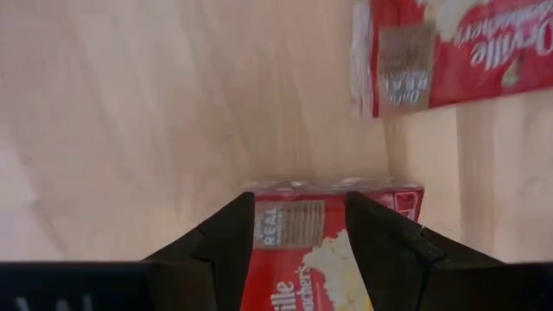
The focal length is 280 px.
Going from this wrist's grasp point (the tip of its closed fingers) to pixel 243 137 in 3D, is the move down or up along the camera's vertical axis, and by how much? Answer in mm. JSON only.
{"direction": "up", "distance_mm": 30}

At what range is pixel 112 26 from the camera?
12.3 centimetres

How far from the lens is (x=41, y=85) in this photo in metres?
0.12

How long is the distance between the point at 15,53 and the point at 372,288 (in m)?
0.17

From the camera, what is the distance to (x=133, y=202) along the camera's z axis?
143 millimetres

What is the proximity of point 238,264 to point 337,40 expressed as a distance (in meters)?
0.12

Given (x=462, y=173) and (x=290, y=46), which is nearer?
(x=290, y=46)

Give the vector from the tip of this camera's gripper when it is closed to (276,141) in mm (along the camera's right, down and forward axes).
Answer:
(-11, -28, 39)

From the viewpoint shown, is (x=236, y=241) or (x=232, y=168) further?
(x=232, y=168)

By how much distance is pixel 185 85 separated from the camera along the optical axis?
134 millimetres

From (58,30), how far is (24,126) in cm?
4.6

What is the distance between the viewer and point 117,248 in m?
0.15

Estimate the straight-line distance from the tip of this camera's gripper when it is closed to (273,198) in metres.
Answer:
0.03

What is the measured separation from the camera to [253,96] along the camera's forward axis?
14.1 cm

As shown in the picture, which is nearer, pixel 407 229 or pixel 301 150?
pixel 407 229

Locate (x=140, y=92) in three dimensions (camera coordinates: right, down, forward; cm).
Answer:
(-6.6, -3.1, 13.2)

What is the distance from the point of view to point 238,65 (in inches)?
5.37

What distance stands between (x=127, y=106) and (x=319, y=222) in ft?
0.36

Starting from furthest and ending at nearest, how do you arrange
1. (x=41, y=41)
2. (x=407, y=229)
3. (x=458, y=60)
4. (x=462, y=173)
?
(x=462, y=173) → (x=458, y=60) → (x=41, y=41) → (x=407, y=229)

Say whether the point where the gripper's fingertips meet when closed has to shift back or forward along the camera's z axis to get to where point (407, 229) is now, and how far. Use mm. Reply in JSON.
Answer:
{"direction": "back", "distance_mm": 38}

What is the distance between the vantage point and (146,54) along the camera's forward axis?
0.422ft

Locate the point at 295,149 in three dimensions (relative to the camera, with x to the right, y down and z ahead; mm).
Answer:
(9, -5, 151)

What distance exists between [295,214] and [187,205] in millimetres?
57

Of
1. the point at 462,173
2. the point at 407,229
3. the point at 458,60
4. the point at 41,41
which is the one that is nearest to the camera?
the point at 407,229

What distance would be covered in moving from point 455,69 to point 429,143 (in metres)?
0.04

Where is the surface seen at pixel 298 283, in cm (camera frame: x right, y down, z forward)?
(1.1, 6.9, 15.3)

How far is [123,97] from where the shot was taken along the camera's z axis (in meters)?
0.13
